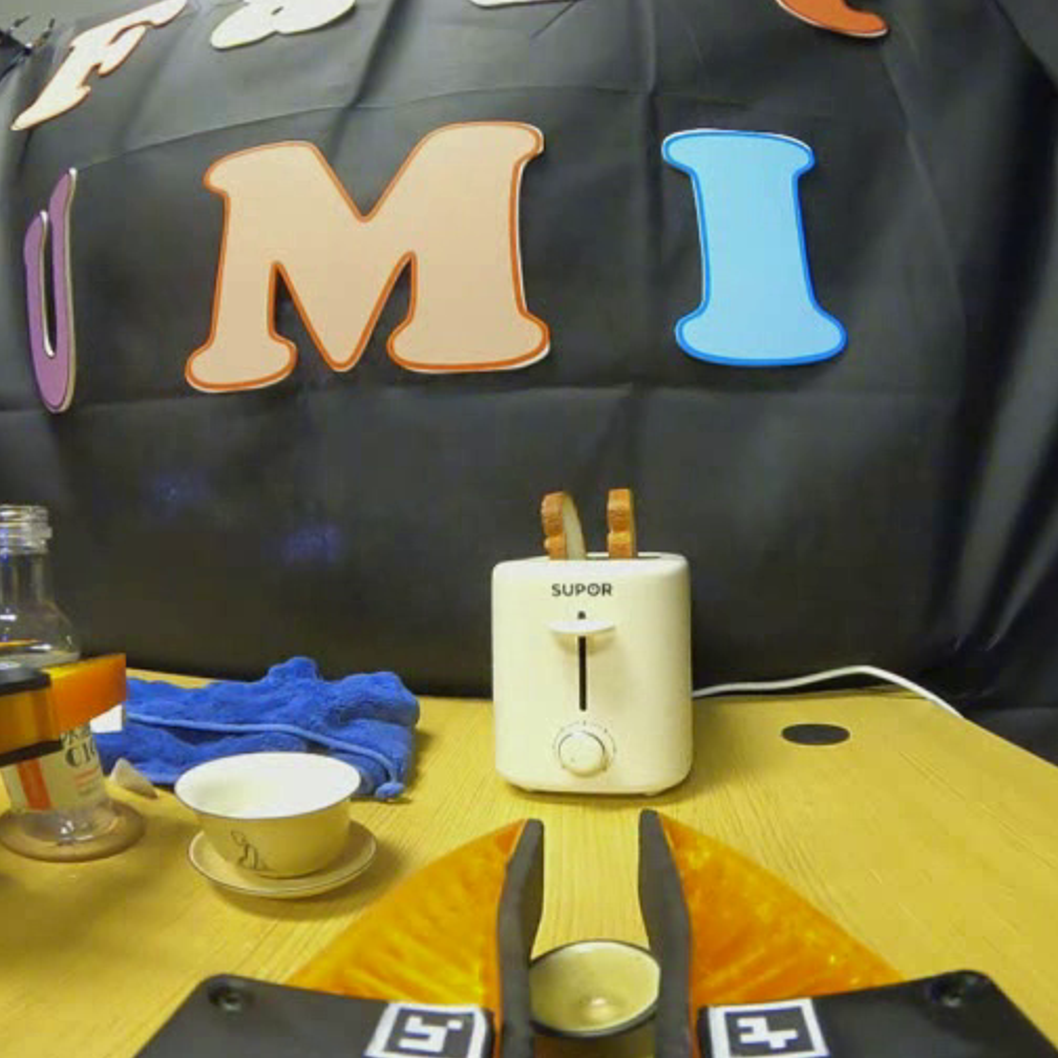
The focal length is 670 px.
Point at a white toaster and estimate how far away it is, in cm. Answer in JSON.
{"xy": [590, 614], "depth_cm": 39.2}
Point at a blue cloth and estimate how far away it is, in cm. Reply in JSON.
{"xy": [292, 712], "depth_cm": 40.2}
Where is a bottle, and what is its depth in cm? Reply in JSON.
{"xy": [59, 796], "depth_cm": 23.9}
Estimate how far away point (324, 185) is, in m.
0.581
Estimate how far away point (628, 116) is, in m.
0.597
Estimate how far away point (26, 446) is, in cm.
60.9
